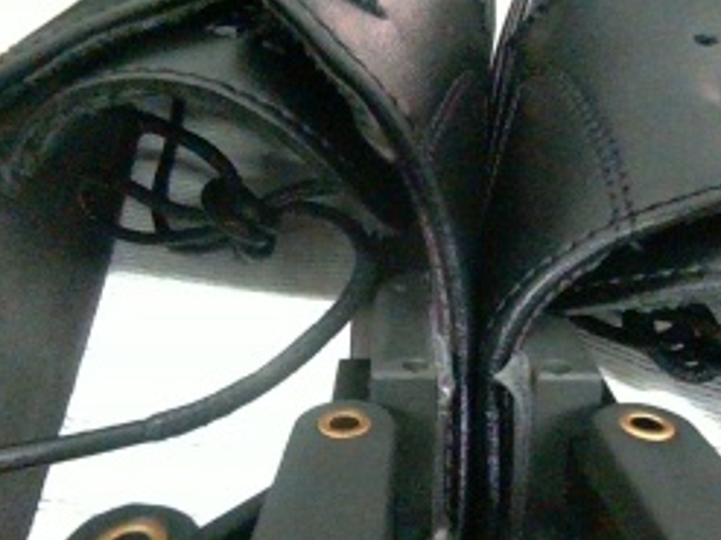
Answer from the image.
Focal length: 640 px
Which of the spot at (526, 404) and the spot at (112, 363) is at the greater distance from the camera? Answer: spot at (112, 363)
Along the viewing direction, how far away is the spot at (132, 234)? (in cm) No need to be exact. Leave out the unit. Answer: 22
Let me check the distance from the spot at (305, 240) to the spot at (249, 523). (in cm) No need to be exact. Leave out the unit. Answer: 17
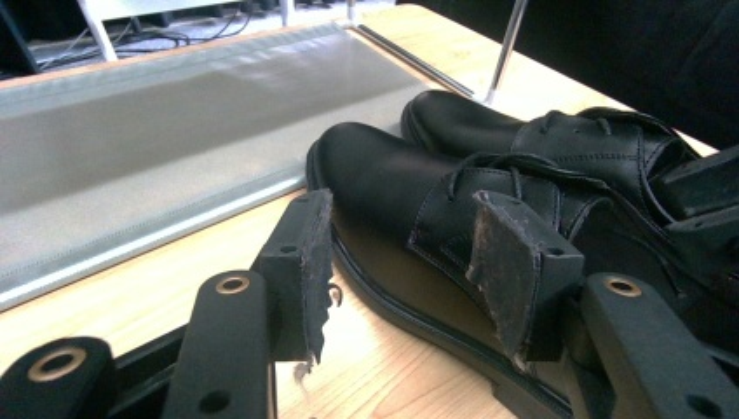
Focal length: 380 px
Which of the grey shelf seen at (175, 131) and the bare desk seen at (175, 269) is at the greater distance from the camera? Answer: grey shelf
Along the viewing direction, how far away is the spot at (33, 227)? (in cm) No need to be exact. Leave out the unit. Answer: 26
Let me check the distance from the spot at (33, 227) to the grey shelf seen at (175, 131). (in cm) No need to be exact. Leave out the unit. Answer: 13
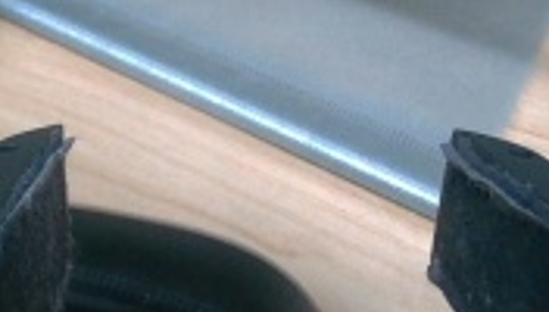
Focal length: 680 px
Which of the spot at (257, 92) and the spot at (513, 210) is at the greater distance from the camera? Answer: spot at (257, 92)
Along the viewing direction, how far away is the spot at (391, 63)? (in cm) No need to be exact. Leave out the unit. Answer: 26
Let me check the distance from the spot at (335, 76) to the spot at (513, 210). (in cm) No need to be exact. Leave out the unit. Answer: 17
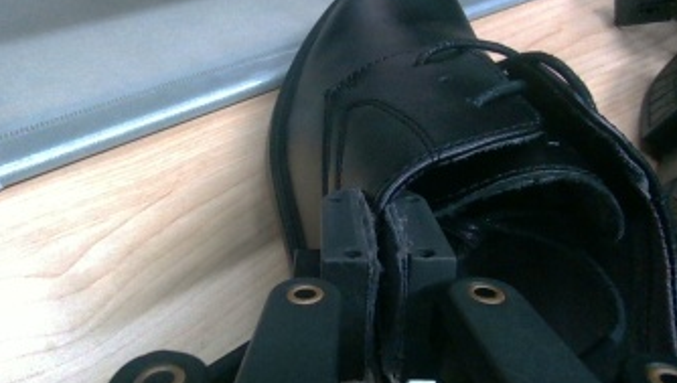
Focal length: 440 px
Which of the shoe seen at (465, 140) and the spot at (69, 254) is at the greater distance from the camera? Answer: spot at (69, 254)
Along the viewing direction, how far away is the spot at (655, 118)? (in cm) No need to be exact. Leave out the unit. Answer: 29
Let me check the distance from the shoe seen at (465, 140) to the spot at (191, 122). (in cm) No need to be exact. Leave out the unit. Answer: 17
